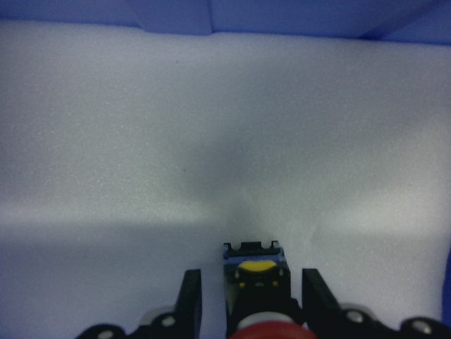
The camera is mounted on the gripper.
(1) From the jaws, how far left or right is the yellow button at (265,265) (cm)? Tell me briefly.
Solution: Close to 0.5 centimetres right.
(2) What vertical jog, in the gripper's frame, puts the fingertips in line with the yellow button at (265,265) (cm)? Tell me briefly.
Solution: A correction of 1.9 centimetres up.
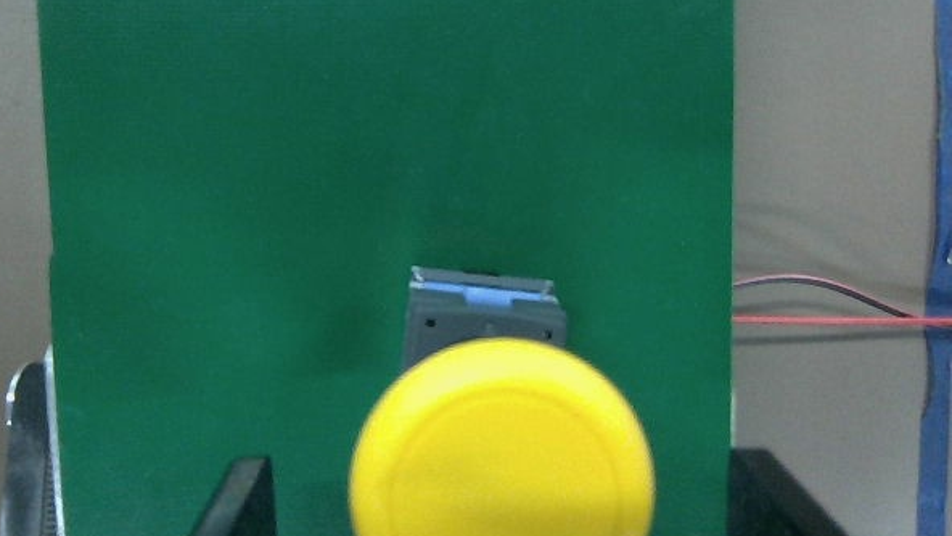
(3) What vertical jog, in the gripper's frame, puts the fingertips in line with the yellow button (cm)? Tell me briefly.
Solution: A correction of 1.4 centimetres up.
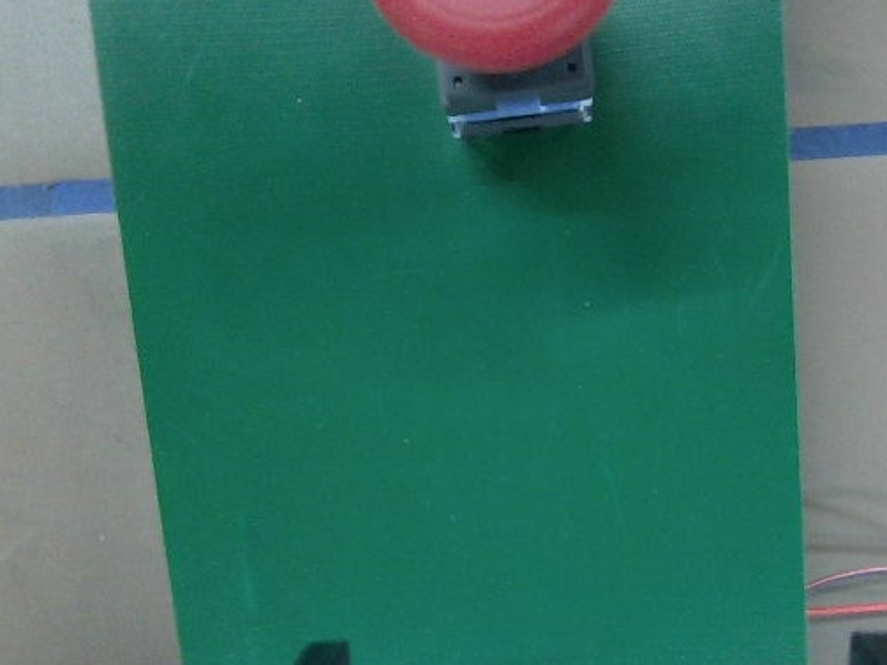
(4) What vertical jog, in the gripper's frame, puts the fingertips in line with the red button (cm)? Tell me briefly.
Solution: A correction of 11.4 centimetres up.
